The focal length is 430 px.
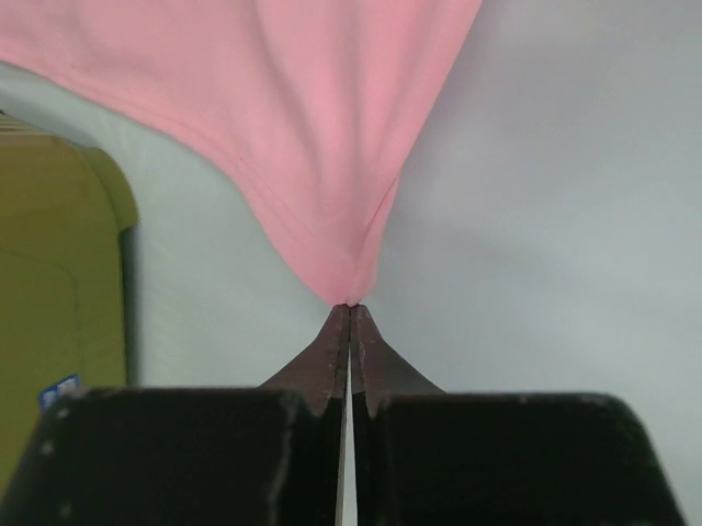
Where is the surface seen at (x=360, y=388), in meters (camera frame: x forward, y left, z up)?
(0.080, -0.001, -0.024)

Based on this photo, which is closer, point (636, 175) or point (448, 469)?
point (448, 469)

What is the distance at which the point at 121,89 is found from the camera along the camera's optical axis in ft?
0.916

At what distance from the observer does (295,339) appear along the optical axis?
0.290 m

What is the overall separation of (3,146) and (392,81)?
246mm

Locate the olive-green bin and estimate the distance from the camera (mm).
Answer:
[55, 285], 271 mm

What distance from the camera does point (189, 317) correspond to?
1.103 feet

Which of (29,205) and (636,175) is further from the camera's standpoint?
(29,205)

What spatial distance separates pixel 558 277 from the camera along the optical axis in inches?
7.80

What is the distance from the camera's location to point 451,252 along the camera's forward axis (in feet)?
0.721

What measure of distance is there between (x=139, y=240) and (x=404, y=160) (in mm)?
238

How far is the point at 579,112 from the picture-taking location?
17.7cm

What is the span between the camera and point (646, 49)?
0.161 m

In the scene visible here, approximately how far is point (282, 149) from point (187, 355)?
8.27 inches

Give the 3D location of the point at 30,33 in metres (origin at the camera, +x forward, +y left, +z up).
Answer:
(0.301, 0.229, 0.158)

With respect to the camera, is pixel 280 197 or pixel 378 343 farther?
pixel 280 197

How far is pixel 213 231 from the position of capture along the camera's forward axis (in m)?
0.297

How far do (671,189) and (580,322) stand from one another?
68 millimetres
